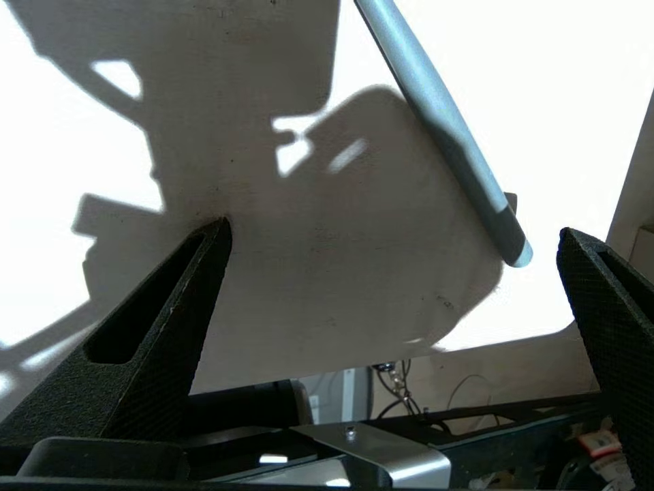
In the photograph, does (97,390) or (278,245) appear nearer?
(97,390)

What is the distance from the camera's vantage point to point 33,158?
121 mm

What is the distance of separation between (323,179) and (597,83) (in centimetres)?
10.3

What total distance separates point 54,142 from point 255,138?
5.1 centimetres

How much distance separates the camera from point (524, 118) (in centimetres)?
14.9

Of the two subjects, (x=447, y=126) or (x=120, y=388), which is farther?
(x=447, y=126)

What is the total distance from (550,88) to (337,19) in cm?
7.8

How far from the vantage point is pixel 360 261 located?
16.2cm

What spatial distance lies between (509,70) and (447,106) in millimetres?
27

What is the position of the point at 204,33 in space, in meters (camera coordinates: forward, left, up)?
(0.115, 0.031, 0.053)

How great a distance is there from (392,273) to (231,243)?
2.45 inches

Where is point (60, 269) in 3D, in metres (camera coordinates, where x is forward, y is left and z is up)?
(0.138, 0.079, -0.007)

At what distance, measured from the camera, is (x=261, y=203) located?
0.142 metres

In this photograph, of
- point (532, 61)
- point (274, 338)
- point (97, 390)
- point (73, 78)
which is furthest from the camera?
point (274, 338)

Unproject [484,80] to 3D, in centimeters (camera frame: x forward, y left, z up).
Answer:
(13.8, -5.0, 5.3)

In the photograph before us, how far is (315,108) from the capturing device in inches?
5.15

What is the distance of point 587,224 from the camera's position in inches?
7.09

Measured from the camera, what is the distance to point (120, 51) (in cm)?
11.3

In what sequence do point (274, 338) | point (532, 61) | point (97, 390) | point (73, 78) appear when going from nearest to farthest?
point (97, 390)
point (73, 78)
point (532, 61)
point (274, 338)

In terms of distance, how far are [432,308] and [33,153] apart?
14.5 cm

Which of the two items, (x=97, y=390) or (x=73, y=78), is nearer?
(x=97, y=390)

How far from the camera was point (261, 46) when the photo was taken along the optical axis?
0.390 feet

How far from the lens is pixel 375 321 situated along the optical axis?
0.587 ft
